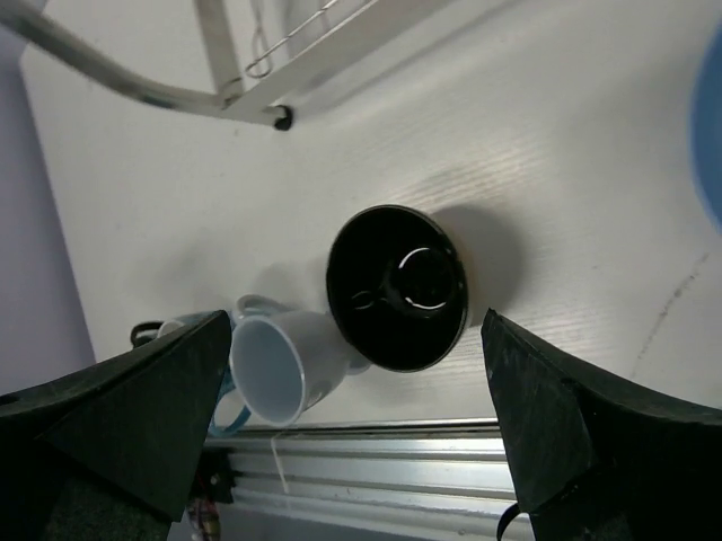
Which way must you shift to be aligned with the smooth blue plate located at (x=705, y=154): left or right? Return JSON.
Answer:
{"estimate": "right"}
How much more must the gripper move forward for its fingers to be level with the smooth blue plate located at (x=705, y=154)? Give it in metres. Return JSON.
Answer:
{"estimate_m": 0.107}
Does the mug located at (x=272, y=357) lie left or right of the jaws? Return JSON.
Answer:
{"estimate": "left"}
